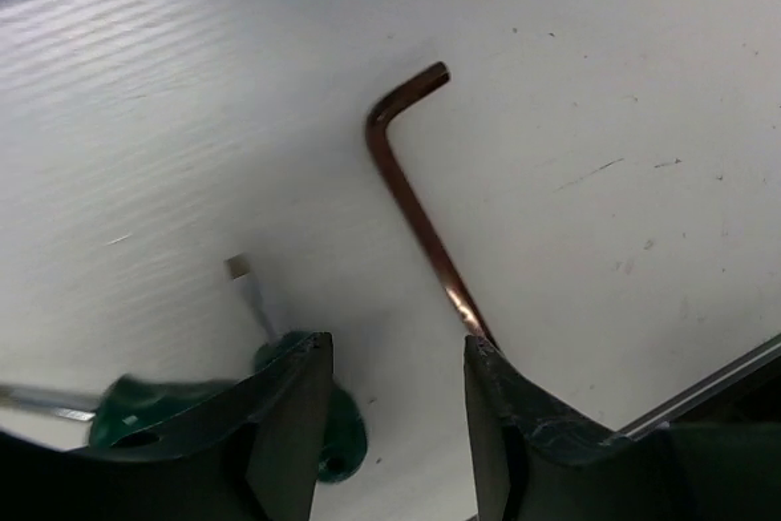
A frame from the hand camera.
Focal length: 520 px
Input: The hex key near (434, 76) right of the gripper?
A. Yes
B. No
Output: A
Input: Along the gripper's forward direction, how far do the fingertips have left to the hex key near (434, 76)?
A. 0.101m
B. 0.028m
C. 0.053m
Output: A
